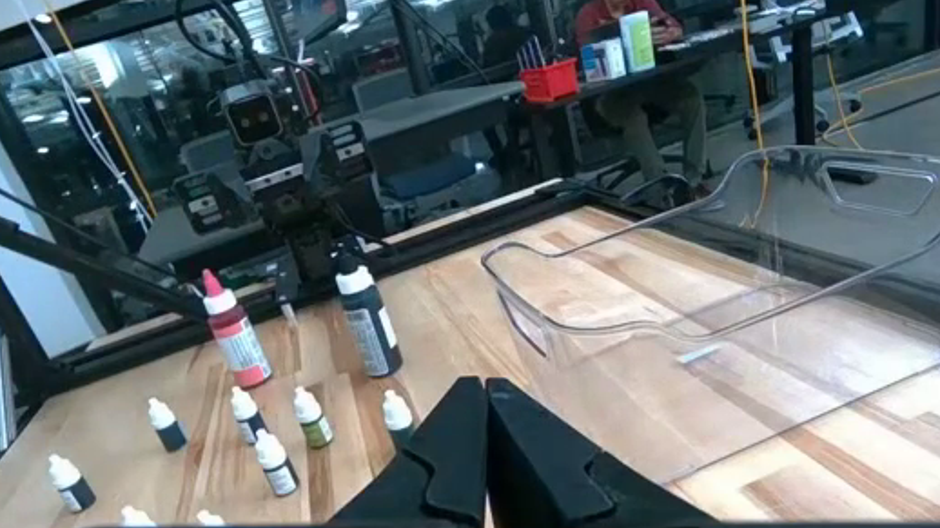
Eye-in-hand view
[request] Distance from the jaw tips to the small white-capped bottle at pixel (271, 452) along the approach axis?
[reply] Around 23.3 cm forward.
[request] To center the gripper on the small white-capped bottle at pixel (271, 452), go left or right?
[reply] Going by the photo, left.
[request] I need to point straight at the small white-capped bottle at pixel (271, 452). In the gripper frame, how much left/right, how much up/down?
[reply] The gripper should go 11.8 cm left and 17.7 cm down.
